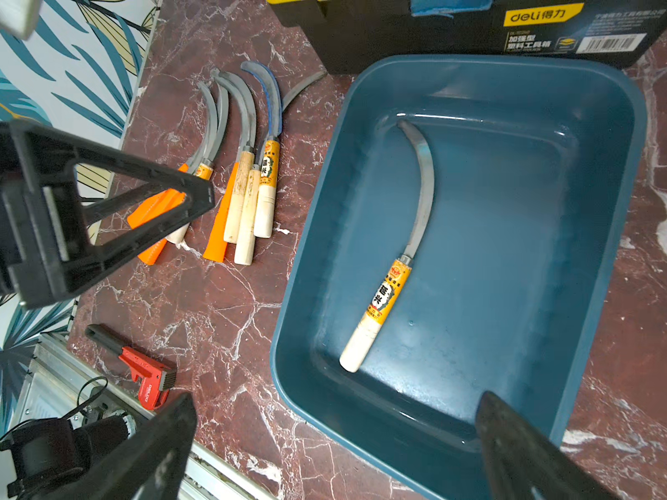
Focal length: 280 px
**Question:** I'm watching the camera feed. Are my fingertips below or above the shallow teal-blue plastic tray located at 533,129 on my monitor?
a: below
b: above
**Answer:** a: below

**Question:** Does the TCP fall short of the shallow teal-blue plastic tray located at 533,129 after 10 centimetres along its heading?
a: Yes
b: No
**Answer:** a: Yes

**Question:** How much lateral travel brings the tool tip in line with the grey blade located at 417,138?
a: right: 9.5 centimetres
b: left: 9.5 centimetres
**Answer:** a: right: 9.5 centimetres

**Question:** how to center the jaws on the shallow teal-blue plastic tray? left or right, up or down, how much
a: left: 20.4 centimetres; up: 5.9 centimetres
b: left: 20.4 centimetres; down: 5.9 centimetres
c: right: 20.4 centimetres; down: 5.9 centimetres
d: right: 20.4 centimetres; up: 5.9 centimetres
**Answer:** d: right: 20.4 centimetres; up: 5.9 centimetres

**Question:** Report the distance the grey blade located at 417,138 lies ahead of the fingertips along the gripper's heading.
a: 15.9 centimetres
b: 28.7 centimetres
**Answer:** b: 28.7 centimetres

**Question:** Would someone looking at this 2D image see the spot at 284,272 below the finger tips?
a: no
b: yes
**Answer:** a: no

